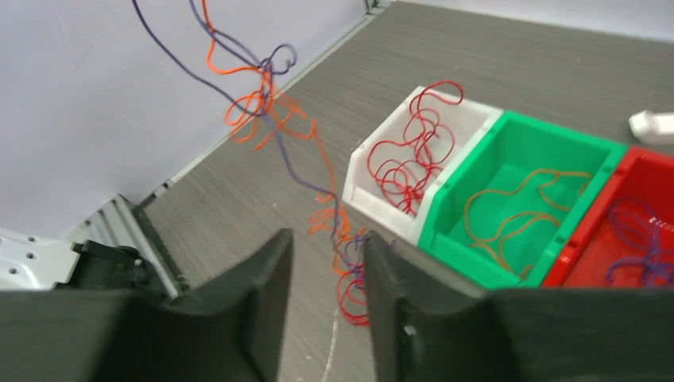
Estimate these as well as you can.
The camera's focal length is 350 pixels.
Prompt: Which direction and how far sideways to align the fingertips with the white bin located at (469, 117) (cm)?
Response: right: 17.2 cm

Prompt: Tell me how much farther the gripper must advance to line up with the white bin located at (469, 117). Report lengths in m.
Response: approximately 0.262 m

